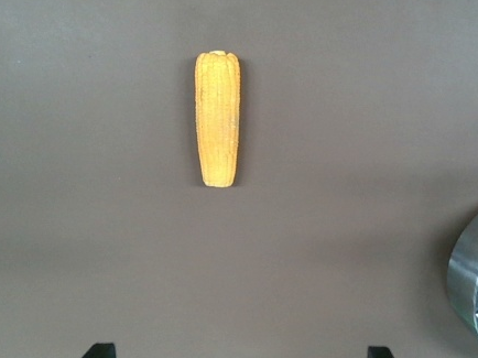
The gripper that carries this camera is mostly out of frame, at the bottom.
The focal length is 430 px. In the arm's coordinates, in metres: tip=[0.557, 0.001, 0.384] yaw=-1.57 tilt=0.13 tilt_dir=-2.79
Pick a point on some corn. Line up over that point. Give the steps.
Corn: pixel (218, 78)
Spot straight below the gripper: (248, 177)
Offset right in the image ≈ -0.031 m
Offset up in the image ≈ 0.118 m
Image right, in the arm's axes = (cos(yaw), sin(yaw)) = (cos(-1.57), sin(-1.57)) = (0.001, -1.000)
Image up, in the arm's axes = (-sin(yaw), cos(yaw)) = (1.000, 0.001)
Move = offset right * image right + offset up * image up = -0.031 * (0.001, -1.000) + 0.118 * (1.000, 0.001) = (0.118, 0.031) m
Target = tip + move = (0.557, 0.001) + (0.118, 0.031) = (0.675, 0.032) m
Length of the move = sqrt(0.118^2 + 0.031^2) = 0.122 m
Lined up to begin with (within 0.02 m)? 0.122 >= 0.02, so no
